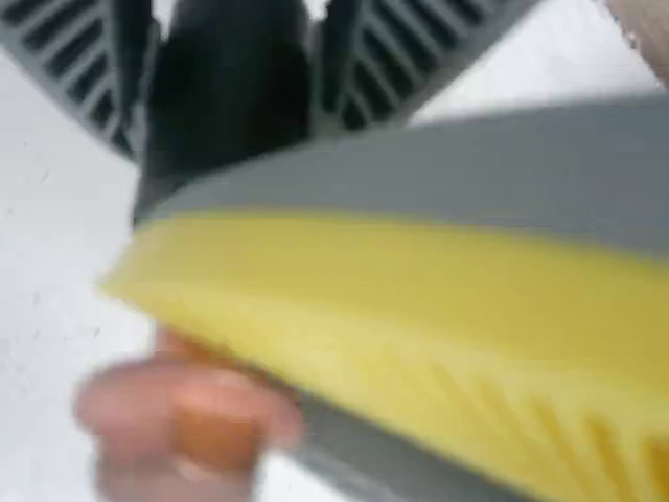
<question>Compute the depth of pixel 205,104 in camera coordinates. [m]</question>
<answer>Somewhere near 0.08 m.</answer>
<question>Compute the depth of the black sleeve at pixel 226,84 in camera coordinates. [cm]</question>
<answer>It's about 8 cm away.</answer>
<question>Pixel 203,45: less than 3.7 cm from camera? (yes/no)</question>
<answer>No.</answer>
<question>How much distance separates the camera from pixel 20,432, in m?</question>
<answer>Approximately 0.22 m.</answer>
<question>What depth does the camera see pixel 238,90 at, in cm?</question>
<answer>8 cm, roughly.</answer>
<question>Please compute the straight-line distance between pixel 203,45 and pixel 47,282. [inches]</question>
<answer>Estimated: 9 in.</answer>
